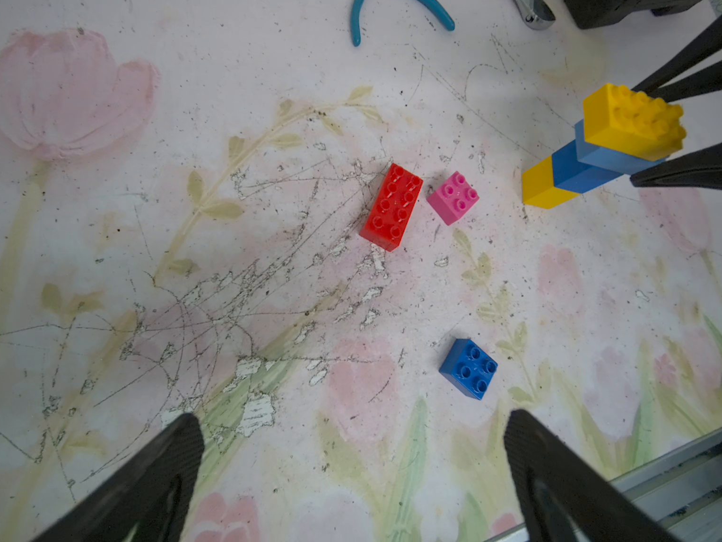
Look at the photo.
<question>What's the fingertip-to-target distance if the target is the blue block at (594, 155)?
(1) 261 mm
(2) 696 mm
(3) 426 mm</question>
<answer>(1) 261 mm</answer>
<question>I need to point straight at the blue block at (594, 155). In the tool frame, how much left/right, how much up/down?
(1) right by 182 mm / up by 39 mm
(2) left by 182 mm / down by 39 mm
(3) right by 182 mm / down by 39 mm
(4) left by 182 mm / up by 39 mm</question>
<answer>(1) right by 182 mm / up by 39 mm</answer>
